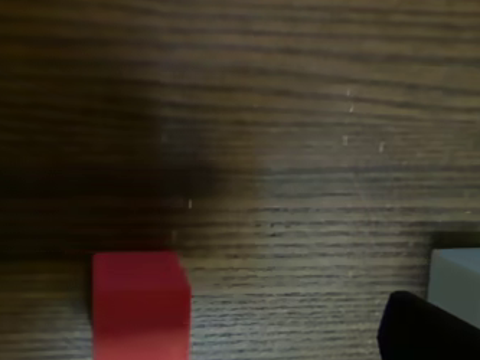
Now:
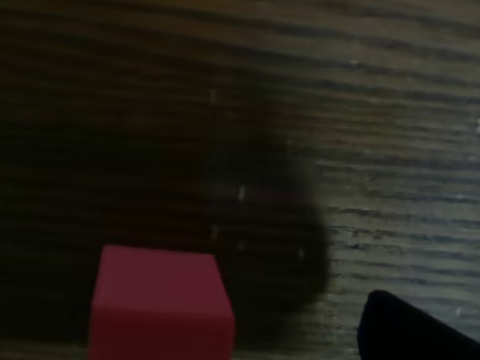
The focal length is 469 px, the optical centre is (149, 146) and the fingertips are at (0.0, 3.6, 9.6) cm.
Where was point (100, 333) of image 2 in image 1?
[100, 307]
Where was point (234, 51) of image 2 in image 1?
[174, 105]
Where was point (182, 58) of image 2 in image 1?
[139, 113]
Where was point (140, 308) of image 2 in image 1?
[127, 287]
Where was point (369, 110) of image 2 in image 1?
[270, 137]
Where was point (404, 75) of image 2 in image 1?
[290, 111]
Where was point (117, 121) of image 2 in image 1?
[97, 160]
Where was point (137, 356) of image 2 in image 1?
[127, 321]
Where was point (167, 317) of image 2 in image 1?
[146, 290]
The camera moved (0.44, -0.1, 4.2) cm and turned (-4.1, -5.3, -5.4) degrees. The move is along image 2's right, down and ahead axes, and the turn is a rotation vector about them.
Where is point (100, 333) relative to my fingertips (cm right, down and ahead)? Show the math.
Match in image 1: (100, 307)
Lens distortion: small
With the camera's turn undone = (100, 307) rotated by (4.1, 5.3, 5.4) degrees = (131, 266)
Disparity in y = 266 - 333 = -67 px
Pixels from centre = 266 - 146 = 120 px
Depth = (focal length * move down - pixels from centre * move ahead) / disparity = (469 * (-0.1) - 120 * 4.2) / (-67) = (-46.9 - 504) / (-67) = -550.9 / (-67) = 8.2 cm
Right of the camera = (x - centre x) * depth / focal length = (100 - 149) * 8.2 / 469 = -0.9 cm
Down from the camera = (y - centre y) * depth / focal length = (333 - 146) * 8.2 / 469 = 3.3 cm
From the fingertips = (right, down, depth) - fingertips = (-0.9, 3.3, 8.2) - (0.0, 3.6, 9.6) = (-0.9, -0.3, -1.4) cm
Would the fingertips close on that exact spot? yes
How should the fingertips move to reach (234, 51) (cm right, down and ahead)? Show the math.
Match in image 1: (174, 105)
Lens distortion: small
With the camera's turn undone = (174, 105) rotated by (4.1, 5.3, 5.4) degrees = (224, 75)
Disparity in y = 75 - 51 = 24 px
Pixels from centre = 75 - 146 = -71 px
Depth = (focal length * move down - pixels from centre * move ahead) / disparity = (469 * (-0.1) - (-71) * 4.2) / 24 = (-46.9 - (-298.2)) / 24 = 251.3 / 24 = 10.5 cm
Right of the camera = (x - centre x) * depth / focal length = (234 - 149) * 10.5 / 469 = 1.9 cm
Down from the camera = (y - centre y) * depth / focal length = (51 - 146) * 10.5 / 469 = -2.1 cm
From the fingertips = (right, down, depth) - fingertips = (1.9, -2.1, 10.5) - (0.0, 3.6, 9.6) = (1.9, -5.7, 0.9) cm
Would the fingertips close on that exact spot? no
